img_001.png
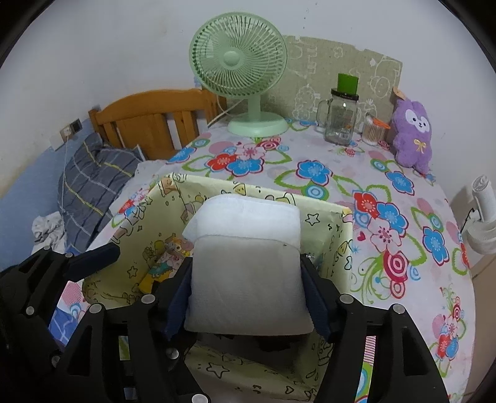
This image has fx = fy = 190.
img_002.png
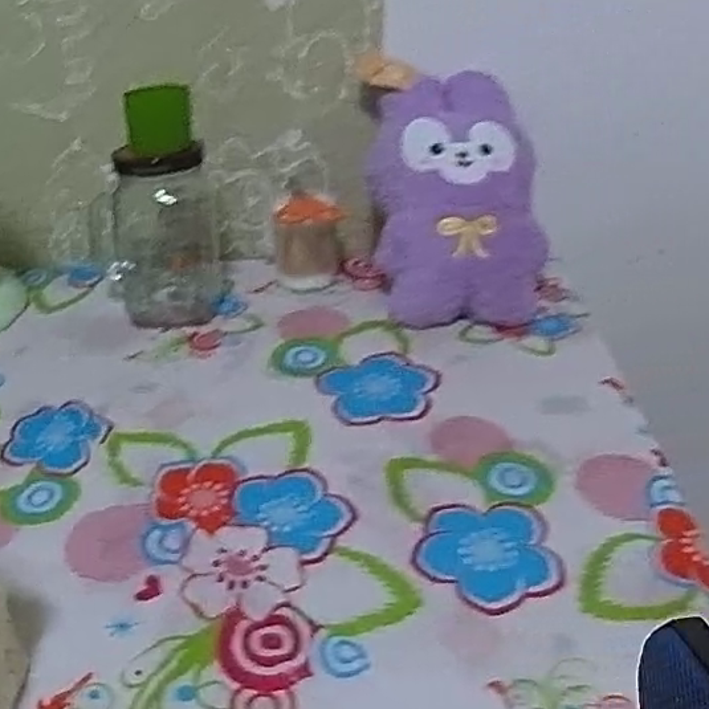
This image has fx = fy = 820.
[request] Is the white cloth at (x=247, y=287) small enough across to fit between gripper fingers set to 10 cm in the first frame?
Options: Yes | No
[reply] Yes
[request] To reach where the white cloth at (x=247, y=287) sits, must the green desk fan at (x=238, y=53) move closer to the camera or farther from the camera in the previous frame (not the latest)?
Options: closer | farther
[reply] closer
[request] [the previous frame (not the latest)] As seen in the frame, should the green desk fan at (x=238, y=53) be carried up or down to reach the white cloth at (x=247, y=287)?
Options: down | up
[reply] down
